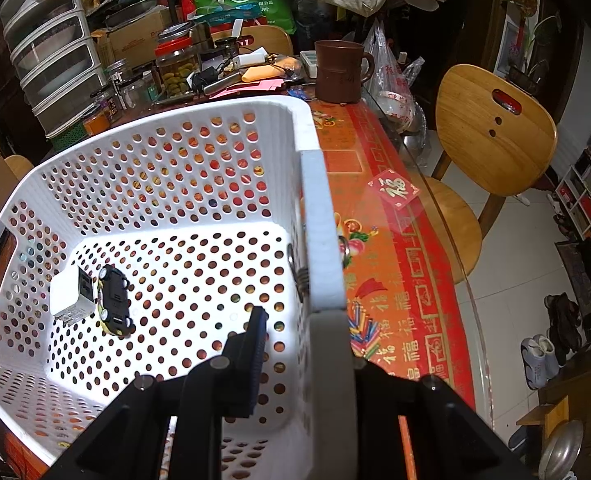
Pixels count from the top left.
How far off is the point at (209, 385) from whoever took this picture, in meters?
About 0.065 m from the camera.
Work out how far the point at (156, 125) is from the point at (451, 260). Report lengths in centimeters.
About 28.6 cm.
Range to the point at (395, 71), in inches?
It's about 22.1 in away.
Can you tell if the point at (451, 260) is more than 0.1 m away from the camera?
yes
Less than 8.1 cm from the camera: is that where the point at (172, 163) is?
no
